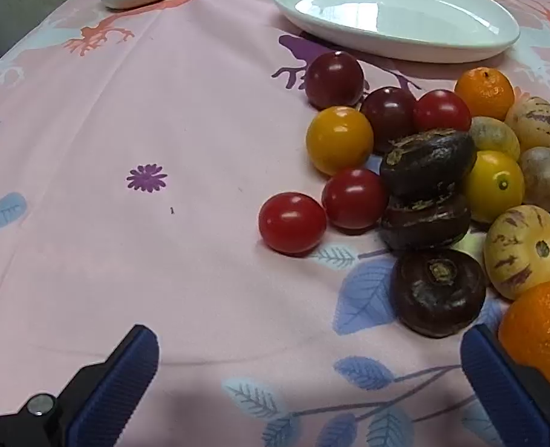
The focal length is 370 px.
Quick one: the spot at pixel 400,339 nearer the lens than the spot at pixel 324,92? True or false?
true

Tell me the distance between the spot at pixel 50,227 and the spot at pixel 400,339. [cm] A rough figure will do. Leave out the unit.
20

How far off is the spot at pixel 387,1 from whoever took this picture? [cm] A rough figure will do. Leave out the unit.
36

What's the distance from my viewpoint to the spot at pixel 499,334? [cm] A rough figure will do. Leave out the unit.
12

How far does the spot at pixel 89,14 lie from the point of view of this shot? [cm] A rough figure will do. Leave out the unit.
42

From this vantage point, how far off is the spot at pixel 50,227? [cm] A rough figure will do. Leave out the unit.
19

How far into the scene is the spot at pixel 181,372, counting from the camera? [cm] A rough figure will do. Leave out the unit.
14

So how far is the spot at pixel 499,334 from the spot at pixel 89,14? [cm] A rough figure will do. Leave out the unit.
58

